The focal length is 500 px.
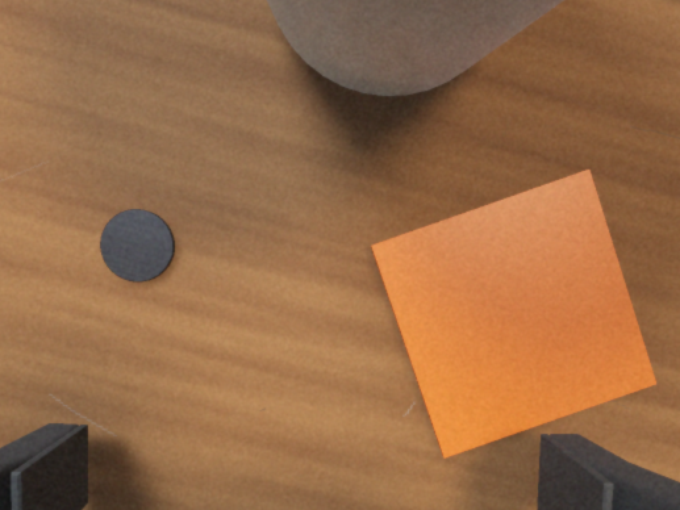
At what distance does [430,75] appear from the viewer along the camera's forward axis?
4.33 inches

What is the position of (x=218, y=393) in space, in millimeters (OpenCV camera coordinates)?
(-31, 36, 127)

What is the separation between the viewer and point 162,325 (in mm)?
126

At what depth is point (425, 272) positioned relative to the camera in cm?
12.8

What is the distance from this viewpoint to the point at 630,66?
0.133 meters

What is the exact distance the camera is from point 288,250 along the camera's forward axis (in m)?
0.128

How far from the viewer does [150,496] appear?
0.413 ft

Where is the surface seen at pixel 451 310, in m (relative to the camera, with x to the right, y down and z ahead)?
(0.028, 0.014, 0.128)

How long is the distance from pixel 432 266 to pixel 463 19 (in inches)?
2.57

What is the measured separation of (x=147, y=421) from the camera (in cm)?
12.6

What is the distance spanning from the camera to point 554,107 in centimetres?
13.2

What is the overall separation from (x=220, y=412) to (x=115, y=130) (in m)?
0.076

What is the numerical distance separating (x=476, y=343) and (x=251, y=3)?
0.336 feet
